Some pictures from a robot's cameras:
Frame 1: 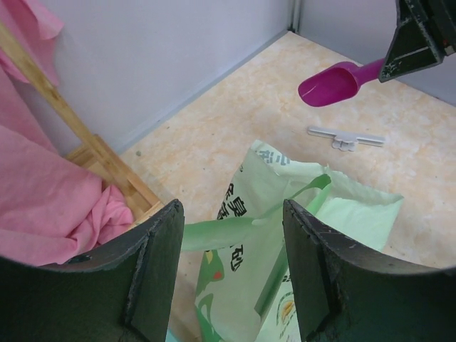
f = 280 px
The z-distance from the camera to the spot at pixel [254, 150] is 272 mm.
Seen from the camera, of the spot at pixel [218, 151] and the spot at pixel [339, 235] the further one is the spot at pixel [218, 151].
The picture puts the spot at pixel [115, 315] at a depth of 66 mm.
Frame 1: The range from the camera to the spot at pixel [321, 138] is 571 mm.
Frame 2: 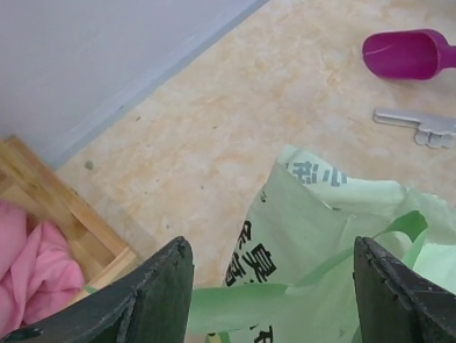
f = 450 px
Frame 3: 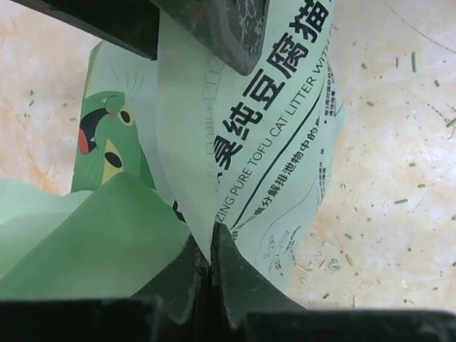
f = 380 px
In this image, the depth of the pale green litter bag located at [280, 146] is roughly 138 mm.
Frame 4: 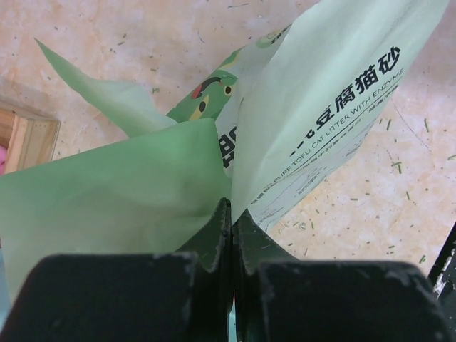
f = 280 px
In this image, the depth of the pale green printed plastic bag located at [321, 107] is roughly 113 mm.
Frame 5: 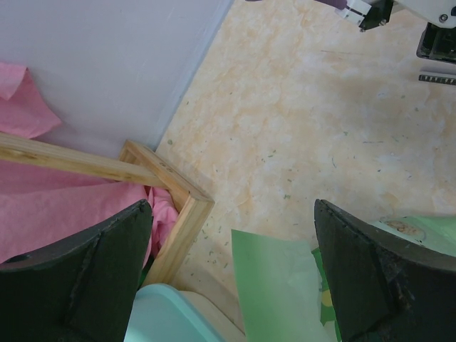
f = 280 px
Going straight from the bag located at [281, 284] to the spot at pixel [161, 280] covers 306 mm.
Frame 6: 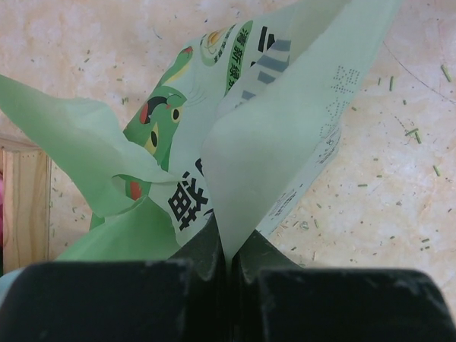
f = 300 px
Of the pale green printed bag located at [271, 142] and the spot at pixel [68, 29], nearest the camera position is the pale green printed bag located at [271, 142].
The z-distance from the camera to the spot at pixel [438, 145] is 258 mm.
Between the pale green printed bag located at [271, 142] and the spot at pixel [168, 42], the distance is 285 mm.
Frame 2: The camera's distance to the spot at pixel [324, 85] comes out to 597 mm.
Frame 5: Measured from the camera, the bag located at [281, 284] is 241 mm away.
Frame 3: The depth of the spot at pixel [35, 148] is 371 mm.
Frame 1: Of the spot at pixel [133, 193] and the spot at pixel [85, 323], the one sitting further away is the spot at pixel [133, 193].
